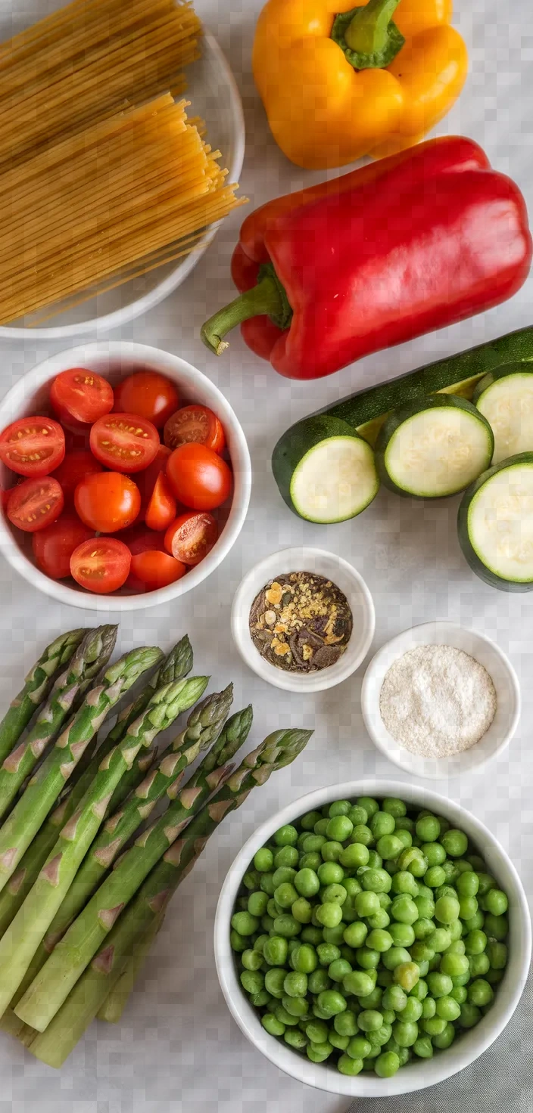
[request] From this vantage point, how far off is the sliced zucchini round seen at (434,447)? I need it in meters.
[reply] 0.449
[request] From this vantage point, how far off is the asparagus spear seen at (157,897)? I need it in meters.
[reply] 0.444
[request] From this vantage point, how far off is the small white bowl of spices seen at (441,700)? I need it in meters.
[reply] 0.454
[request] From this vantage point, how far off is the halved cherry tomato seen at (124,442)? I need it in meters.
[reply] 0.434
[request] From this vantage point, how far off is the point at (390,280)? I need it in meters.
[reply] 0.439
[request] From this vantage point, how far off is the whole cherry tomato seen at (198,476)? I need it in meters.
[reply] 0.431
